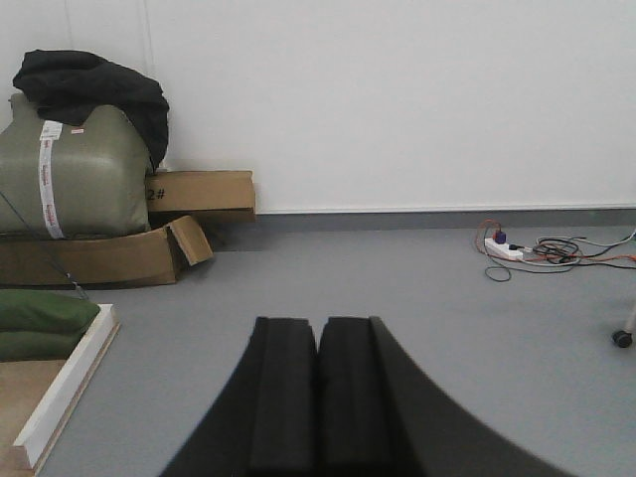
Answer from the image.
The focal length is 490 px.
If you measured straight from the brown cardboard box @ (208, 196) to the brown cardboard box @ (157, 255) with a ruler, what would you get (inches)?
About 14.5 inches
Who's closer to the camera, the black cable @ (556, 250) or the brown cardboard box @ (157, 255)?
The brown cardboard box
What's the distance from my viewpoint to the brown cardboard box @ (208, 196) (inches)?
About 87.3 inches
